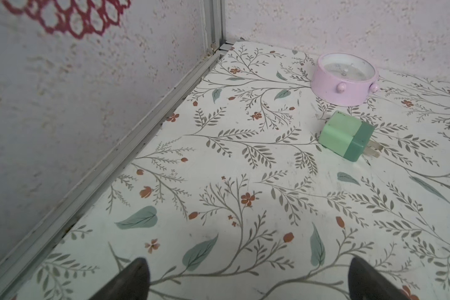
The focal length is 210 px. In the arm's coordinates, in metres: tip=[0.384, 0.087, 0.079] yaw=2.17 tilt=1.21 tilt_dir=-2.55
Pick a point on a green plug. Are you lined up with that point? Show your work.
Green plug: at (347, 136)
Where the gripper would land if lowered vertically: (250, 297)
Error right in the picture ≈ 0.099 m
Error up in the picture ≈ 0.126 m
Picture right, in the arm's axes = (cos(yaw), sin(yaw)) = (cos(2.17), sin(2.17)) = (-0.564, 0.826)
Picture up, in the arm's axes = (-sin(yaw), cos(yaw)) = (-0.826, -0.564)
Move = error right * picture right + error up * picture up = 0.099 * (-0.564, 0.826) + 0.126 * (-0.826, -0.564) = (-0.160, 0.011) m
New position = tip + move = (0.384, 0.087) + (-0.160, 0.011) = (0.224, 0.098) m
Length of the move = sqrt((-0.160)^2 + 0.011^2) = 0.160 m
Lined up (within 0.02 m)? 0.160 >= 0.02, so no
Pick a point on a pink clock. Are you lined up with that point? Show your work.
Pink clock: at (344, 83)
Where the gripper would land if lowered vertically: (250, 297)
Error right in the picture ≈ 0.121 m
Error up in the picture ≈ 0.212 m
Picture right, in the arm's axes = (cos(yaw), sin(yaw)) = (cos(2.17), sin(2.17)) = (-0.564, 0.826)
Picture up, in the arm's axes = (-sin(yaw), cos(yaw)) = (-0.826, -0.564)
Move = error right * picture right + error up * picture up = 0.121 * (-0.564, 0.826) + 0.212 * (-0.826, -0.564) = (-0.243, -0.020) m
New position = tip + move = (0.384, 0.087) + (-0.243, -0.020) = (0.141, 0.067) m
Length of the move = sqrt((-0.243)^2 + (-0.020)^2) = 0.244 m
Lined up (within 0.02 m)? 0.244 >= 0.02, so no
